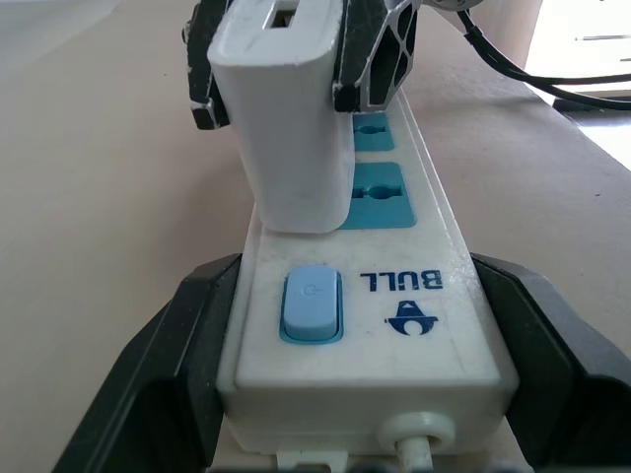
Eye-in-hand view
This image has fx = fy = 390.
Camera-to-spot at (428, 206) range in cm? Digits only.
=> 11
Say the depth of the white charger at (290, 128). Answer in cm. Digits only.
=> 7
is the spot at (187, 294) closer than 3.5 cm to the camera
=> No.
